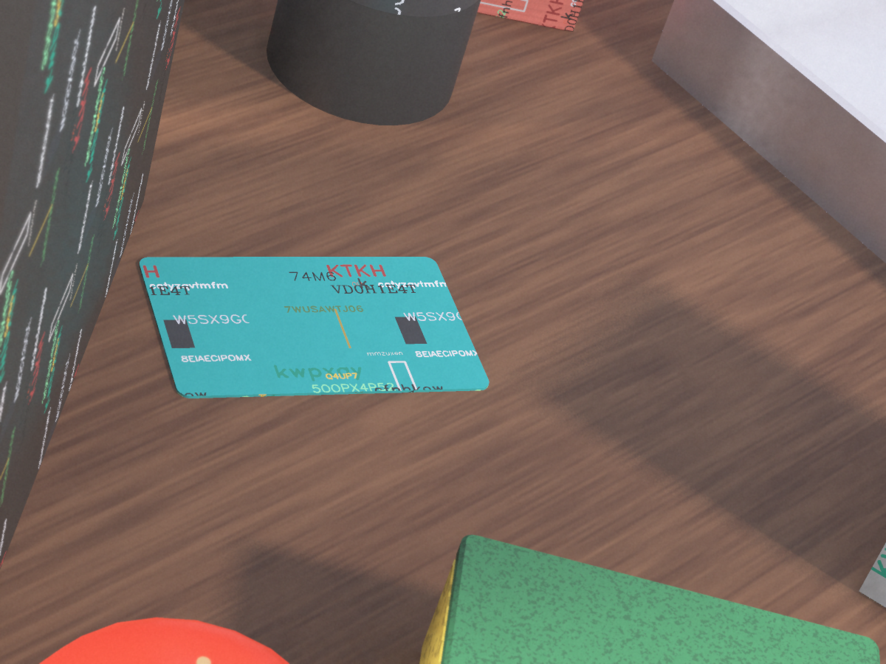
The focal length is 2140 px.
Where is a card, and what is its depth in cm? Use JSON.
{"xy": [308, 326], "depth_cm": 57.0}
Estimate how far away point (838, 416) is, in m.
0.599
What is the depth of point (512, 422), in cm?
56.2
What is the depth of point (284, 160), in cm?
62.4
